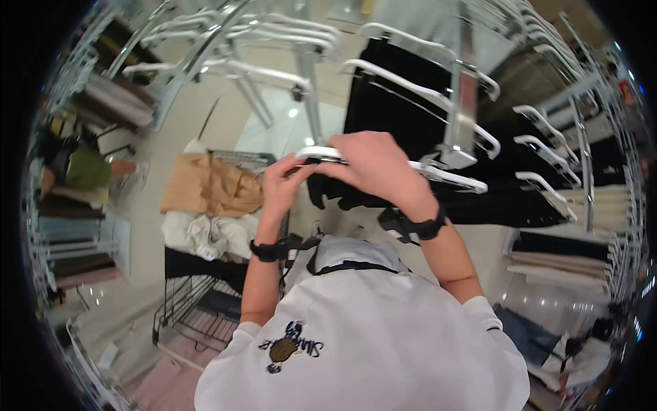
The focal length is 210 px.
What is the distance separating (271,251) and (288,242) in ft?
0.125

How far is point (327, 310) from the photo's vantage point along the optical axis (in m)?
0.275

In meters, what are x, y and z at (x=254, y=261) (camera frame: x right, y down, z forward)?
(-0.164, 0.098, 0.374)

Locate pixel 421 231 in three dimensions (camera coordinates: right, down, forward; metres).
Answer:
(0.116, 0.030, 0.286)

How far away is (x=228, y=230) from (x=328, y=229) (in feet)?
2.838

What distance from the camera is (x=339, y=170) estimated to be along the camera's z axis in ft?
0.966

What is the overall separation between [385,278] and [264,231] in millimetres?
236

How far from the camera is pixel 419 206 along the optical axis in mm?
266

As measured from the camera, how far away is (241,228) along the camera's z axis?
27.57 inches

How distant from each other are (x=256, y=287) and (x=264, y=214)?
14.5 cm

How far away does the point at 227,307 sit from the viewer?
30.39 inches

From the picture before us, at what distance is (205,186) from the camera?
0.598 meters

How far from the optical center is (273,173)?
338mm

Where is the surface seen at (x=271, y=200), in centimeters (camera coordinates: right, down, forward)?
(-11.8, -1.9, 35.1)

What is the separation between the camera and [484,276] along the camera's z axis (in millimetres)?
2176

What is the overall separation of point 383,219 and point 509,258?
1.823m

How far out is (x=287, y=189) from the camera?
0.344m
